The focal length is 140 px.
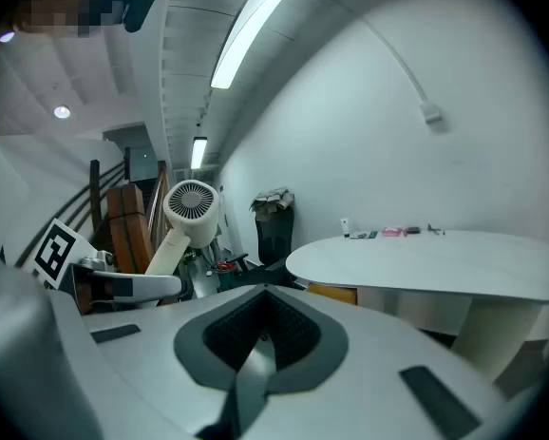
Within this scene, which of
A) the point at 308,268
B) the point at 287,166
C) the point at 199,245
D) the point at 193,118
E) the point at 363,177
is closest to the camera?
the point at 199,245

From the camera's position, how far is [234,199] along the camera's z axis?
265.9cm

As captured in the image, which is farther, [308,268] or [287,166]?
[287,166]

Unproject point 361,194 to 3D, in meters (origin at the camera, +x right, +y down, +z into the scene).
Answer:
(0.540, -0.157, 0.823)

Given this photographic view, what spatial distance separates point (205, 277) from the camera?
240.6 cm

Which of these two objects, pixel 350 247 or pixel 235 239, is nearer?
pixel 350 247

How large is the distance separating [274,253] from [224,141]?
2341 millimetres

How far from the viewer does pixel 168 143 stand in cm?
191.7

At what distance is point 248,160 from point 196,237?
192.1 cm

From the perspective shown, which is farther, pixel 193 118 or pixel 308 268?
pixel 193 118

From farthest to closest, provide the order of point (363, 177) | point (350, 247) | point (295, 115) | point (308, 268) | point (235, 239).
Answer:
1. point (235, 239)
2. point (295, 115)
3. point (363, 177)
4. point (350, 247)
5. point (308, 268)

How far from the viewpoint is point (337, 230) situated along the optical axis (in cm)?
102.5

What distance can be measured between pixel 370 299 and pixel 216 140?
297.9 centimetres

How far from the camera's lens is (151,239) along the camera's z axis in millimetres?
931

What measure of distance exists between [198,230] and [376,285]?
45.3 centimetres

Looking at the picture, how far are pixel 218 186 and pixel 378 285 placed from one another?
3.622m

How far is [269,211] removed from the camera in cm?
126.9

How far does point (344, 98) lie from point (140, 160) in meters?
5.260

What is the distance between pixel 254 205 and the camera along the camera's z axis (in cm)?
135.3

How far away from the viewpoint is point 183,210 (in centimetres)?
16.1

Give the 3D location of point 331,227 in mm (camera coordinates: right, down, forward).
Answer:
(432, 58, 1070)

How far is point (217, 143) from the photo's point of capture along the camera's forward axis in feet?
8.055

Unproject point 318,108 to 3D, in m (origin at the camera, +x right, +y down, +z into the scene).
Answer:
(0.332, -0.805, 0.880)
